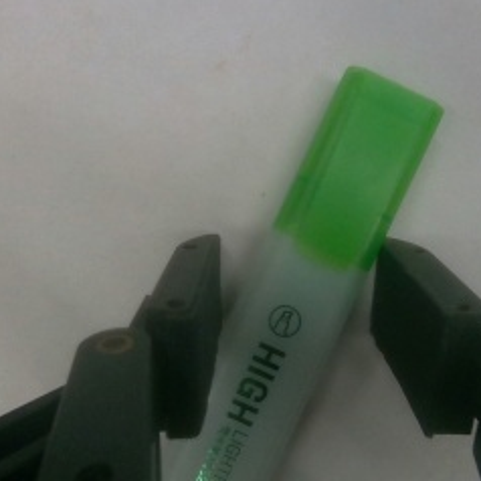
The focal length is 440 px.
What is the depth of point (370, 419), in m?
0.113
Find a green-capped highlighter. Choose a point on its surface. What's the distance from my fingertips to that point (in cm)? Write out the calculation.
Where the fingertips would meet: at (292, 264), depth: about 11.2 cm
Green-capped highlighter: at (378, 124), depth: about 9.5 cm
Ahead = object depth - fingertip depth = 9.5 - 11.2 = -1.7 cm
Right of the fingertips: about 1.7 cm
Down from the fingertips: about -3.1 cm
Straight-line distance = sqrt(ahead^2 + right^2 + down^2) = sqrt((-1.7)^2 + 1.7^2 + (-3.1)^2) = 3.9 cm
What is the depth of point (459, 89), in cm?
10.6
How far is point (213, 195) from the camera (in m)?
0.110
